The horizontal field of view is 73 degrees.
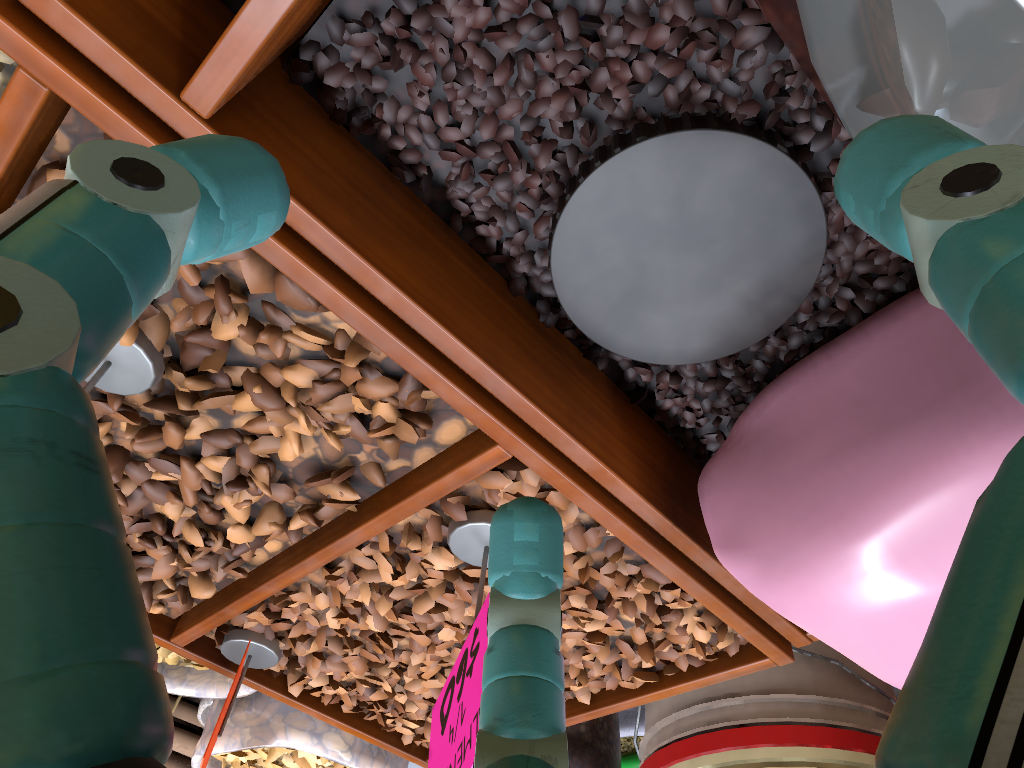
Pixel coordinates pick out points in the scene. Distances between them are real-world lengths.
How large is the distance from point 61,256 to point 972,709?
0.310 feet

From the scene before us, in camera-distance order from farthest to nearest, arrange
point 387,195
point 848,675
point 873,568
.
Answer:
point 848,675 > point 387,195 > point 873,568

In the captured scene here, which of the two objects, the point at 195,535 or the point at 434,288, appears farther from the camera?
the point at 195,535

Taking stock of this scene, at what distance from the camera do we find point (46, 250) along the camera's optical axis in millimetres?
76

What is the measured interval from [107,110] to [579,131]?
0.22m

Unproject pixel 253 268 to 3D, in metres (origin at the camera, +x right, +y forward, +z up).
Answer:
(-0.129, 0.344, 0.058)

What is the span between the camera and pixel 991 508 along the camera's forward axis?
6.0 cm

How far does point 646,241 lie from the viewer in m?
0.38

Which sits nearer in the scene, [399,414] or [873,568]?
[873,568]

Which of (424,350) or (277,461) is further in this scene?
(277,461)

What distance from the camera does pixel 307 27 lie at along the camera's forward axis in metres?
0.39

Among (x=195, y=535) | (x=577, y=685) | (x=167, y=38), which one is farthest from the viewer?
(x=577, y=685)

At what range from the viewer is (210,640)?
0.63 meters

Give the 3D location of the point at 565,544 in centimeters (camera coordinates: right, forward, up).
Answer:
(3.7, 47.9, -11.1)

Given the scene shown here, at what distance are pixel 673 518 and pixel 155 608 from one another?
43.6 cm

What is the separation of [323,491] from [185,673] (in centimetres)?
56.8

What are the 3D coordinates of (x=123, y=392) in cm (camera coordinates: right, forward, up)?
(-22.4, 39.9, -0.5)

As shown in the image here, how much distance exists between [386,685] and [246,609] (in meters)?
0.16

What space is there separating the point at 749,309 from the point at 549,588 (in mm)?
292

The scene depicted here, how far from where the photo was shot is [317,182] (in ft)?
1.11

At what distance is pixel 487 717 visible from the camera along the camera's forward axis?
0.454 feet

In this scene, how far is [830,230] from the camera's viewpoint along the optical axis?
0.39 meters

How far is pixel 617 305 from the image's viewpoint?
409 millimetres
